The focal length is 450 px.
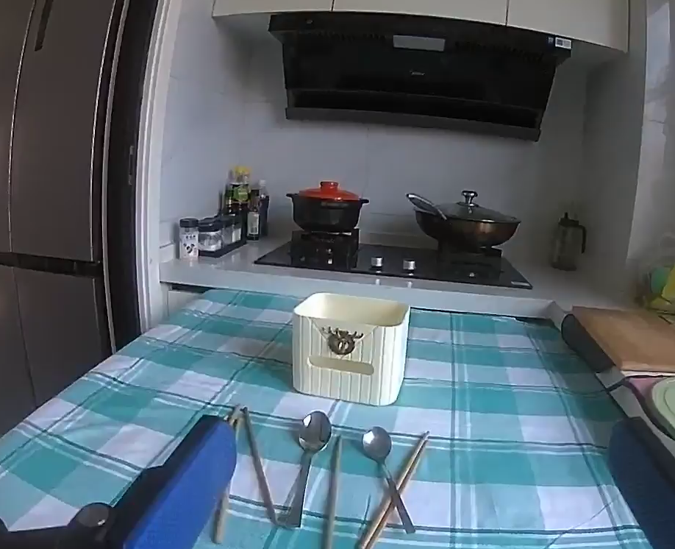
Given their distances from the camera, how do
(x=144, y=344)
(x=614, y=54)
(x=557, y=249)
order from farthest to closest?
(x=557, y=249) → (x=614, y=54) → (x=144, y=344)

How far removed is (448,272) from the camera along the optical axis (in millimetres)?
1218

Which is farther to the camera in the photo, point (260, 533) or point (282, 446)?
point (282, 446)

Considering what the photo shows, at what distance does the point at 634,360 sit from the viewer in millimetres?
601

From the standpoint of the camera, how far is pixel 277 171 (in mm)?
1651

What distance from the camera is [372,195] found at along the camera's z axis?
161.1cm

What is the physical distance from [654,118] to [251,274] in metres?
1.152

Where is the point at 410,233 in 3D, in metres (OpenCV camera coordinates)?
(0.262, -0.147, 1.612)

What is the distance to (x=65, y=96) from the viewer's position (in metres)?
1.069

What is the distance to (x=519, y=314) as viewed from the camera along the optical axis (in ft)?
3.382

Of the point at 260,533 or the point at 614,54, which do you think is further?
the point at 614,54

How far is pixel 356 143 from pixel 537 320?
91.2cm

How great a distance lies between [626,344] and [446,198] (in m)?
0.991

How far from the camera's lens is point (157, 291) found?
1166mm

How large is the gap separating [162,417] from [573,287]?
108.0cm

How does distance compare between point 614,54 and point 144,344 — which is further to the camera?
point 614,54

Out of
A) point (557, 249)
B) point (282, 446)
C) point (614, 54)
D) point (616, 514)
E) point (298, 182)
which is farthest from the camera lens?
point (298, 182)

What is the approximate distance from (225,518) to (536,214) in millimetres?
1469

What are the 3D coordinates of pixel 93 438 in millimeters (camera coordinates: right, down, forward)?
(-327, 204, 499)

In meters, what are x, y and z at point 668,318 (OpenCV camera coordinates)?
(0.769, 0.102, 0.849)

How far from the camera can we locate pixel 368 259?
4.380 ft

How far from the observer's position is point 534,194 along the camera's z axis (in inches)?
59.14

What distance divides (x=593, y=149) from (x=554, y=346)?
0.840 m
